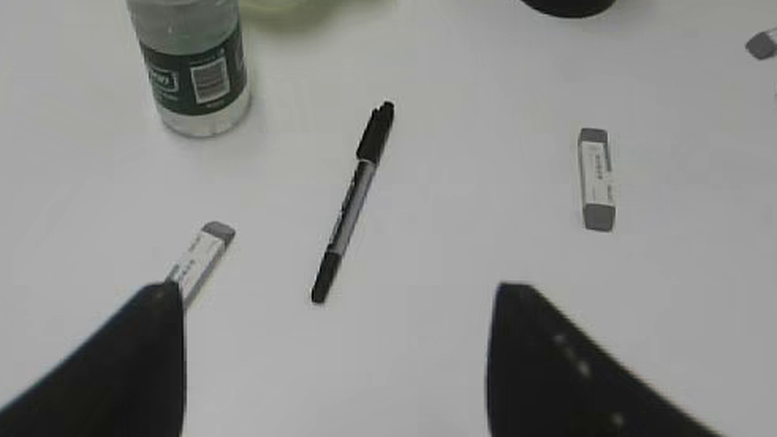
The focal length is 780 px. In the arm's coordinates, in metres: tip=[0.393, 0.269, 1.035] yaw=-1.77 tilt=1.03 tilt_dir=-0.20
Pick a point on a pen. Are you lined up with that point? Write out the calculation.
Pen: pixel (353, 200)
Spot straight below the gripper: below the picture
Offset right in the picture ~ 0.018 m
Offset up in the picture ~ 0.191 m
Picture right, in the arm's axes = (cos(yaw), sin(yaw)) = (cos(-1.77), sin(-1.77)) = (-0.198, -0.980)
Picture up, in the arm's axes = (-sin(yaw), cos(yaw)) = (0.980, -0.198)
Move = offset right * picture right + offset up * picture up = 0.018 * (-0.198, -0.980) + 0.191 * (0.980, -0.198) = (0.184, -0.055) m
New position = tip + move = (0.393, 0.269) + (0.184, -0.055) = (0.577, 0.214) m
Length of the move = sqrt(0.184**2 + (-0.055)**2) = 0.192 m
Lined up (within 0.02 m)? 0.192 >= 0.02, so no
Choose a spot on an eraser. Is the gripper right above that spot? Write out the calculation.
Eraser: pixel (200, 262)
Spot straight below the gripper: below the picture
Offset right in the picture ~ -0.066 m
Offset up in the picture ~ 0.150 m
Picture right, in the arm's axes = (cos(yaw), sin(yaw)) = (cos(-1.77), sin(-1.77)) = (-0.198, -0.980)
Picture up, in the arm's axes = (-sin(yaw), cos(yaw)) = (0.980, -0.198)
Move = offset right * picture right + offset up * picture up = -0.066 * (-0.198, -0.980) + 0.150 * (0.980, -0.198) = (0.160, 0.035) m
New position = tip + move = (0.393, 0.269) + (0.160, 0.035) = (0.553, 0.304) m
Length of the move = sqrt(0.160**2 + 0.035**2) = 0.164 m
Lined up (within 0.02 m)? 0.164 >= 0.02, so no
